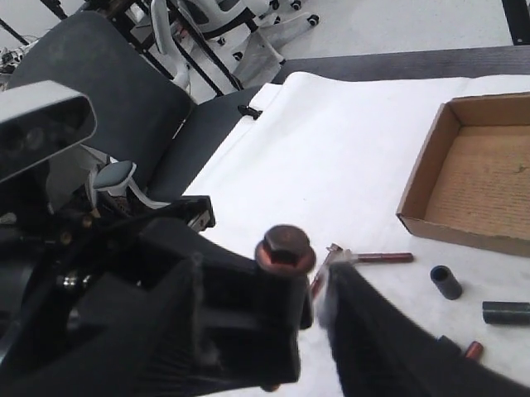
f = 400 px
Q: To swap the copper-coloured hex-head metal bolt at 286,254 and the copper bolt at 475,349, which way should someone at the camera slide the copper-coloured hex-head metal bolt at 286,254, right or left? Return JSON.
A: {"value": "right"}
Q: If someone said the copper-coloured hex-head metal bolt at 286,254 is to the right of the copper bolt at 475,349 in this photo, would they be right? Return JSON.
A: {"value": "no"}
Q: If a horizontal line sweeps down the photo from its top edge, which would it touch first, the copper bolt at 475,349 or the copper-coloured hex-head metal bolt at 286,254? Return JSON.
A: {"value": "the copper-coloured hex-head metal bolt"}
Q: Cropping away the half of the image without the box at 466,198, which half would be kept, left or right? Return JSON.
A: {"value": "right"}
